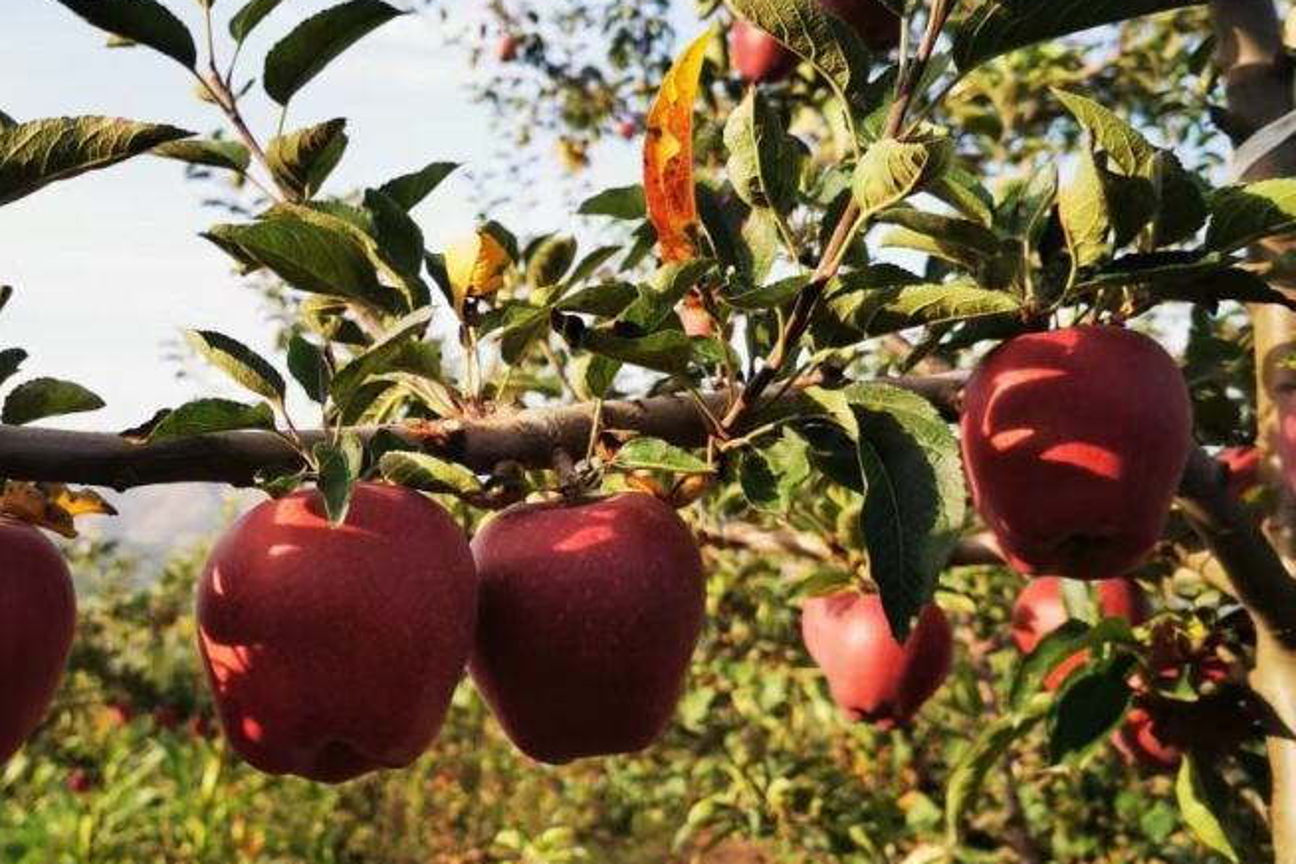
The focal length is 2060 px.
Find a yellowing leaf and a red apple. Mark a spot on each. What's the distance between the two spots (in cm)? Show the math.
Yellowing leaf: at (674, 153), depth: about 58.6 cm
Red apple: at (337, 631), depth: about 59.1 cm
Offset across the image: about 16.7 cm
Depth offset = 59.1 - 58.6 = 0.5 cm
Total distance = sqrt(offset across the image^2 + depth offset^2) = sqrt(16.7^2 + 0.5^2) = 16.7 cm
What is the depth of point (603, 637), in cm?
61.4
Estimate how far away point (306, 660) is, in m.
0.597
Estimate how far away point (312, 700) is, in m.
0.604
